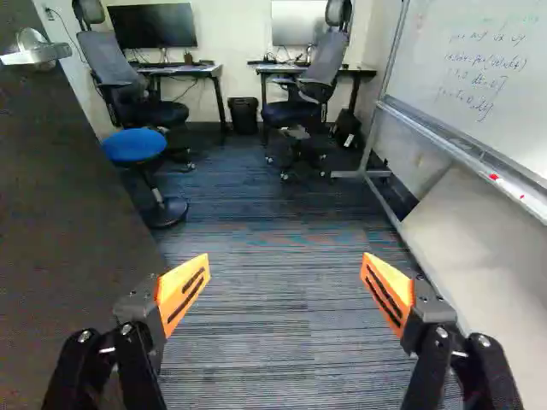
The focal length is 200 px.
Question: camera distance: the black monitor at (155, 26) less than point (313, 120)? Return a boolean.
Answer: false

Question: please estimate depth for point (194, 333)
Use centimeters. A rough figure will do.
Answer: 90

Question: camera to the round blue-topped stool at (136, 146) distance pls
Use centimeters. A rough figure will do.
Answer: 106

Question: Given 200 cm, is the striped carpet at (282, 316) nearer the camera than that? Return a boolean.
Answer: true

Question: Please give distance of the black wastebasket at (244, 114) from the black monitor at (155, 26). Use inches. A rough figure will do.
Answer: 47

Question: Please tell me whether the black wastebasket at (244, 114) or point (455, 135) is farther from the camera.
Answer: black wastebasket at (244, 114)

